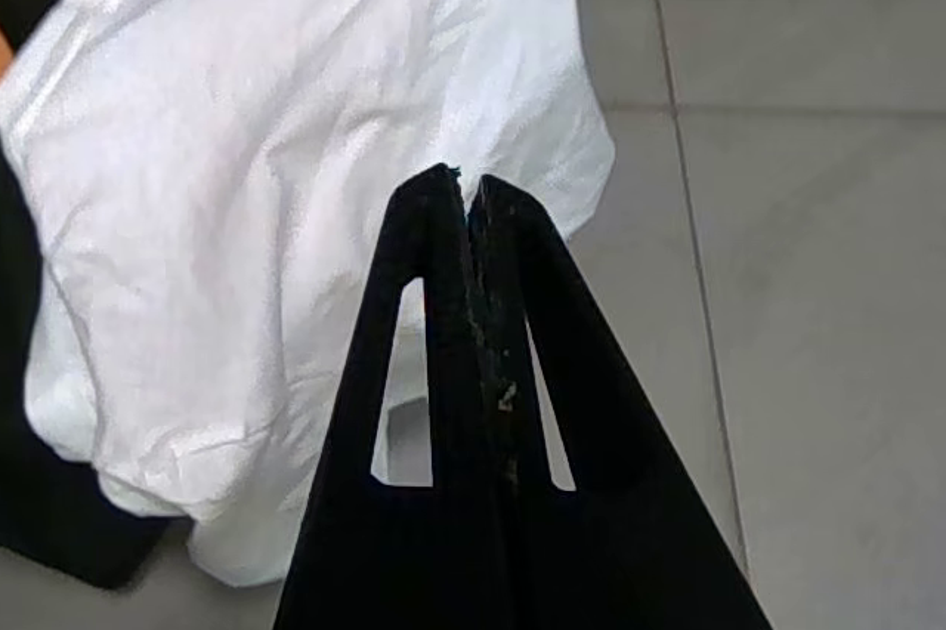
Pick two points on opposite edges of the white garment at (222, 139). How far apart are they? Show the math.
Real size ≈ 24.8 cm
Opposite edges: (2, 139), (608, 139)
Apparent size = 608 − 2 = 606 px
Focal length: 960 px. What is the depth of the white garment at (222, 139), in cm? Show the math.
Depth = focal length × real size ÷ apparent size = 960 × 24.8 ÷ 606 = 39.3 cm
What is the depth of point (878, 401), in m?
0.721
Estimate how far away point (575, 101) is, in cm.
38.8
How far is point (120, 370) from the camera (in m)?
0.336
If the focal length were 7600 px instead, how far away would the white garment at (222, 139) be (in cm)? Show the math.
Depth = focal length × real size ÷ apparent size = 7600 × 24.8 ÷ 606 = 311.0 cm
